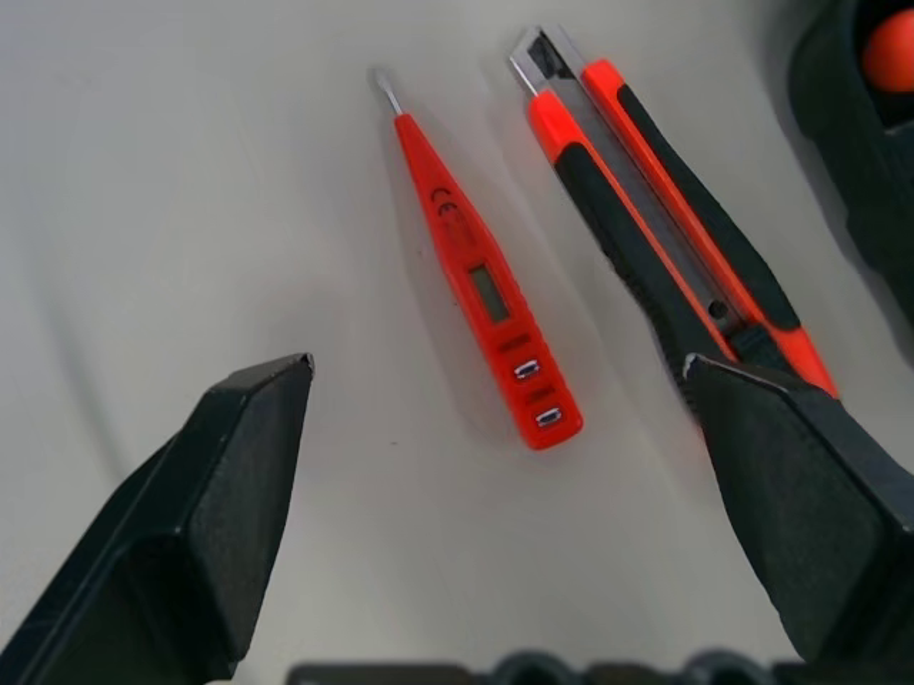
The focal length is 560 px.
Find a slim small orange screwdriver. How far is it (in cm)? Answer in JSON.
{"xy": [487, 291], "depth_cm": 15.8}
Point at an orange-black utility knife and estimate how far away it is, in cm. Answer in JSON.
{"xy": [711, 298], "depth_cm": 15.6}
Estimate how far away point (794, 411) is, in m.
0.072
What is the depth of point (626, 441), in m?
0.161
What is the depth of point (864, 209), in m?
0.157
